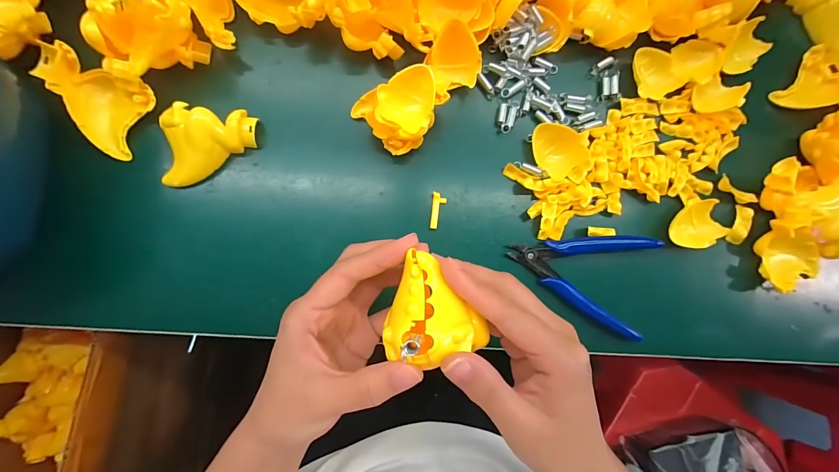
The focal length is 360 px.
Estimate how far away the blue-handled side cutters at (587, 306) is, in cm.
28.1
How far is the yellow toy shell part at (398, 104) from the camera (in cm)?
26.8
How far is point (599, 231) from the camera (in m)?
0.29
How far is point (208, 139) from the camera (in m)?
0.25
